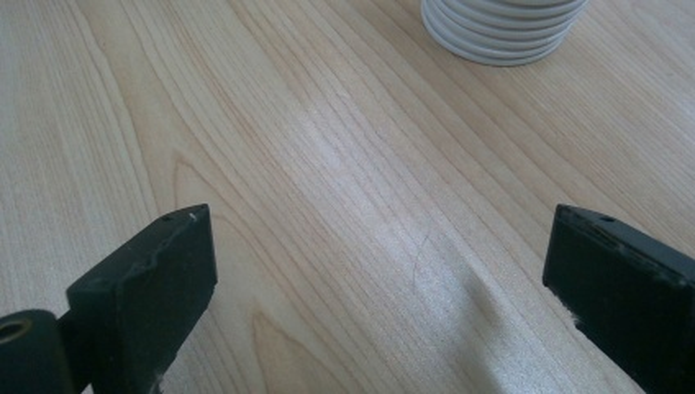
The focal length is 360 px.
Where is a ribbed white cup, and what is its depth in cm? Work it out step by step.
Position in the image: (499, 32)
Opposite edges: (430, 32), (566, 32)
Apparent span = 566 − 430 = 136 px
Physical span ≈ 5.9 cm
Depth = focal length × physical span ÷ apparent span = 360 × 5.9 ÷ 136 = 15.6 cm
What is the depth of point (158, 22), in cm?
18.1
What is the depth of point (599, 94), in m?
0.158
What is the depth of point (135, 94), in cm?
16.0
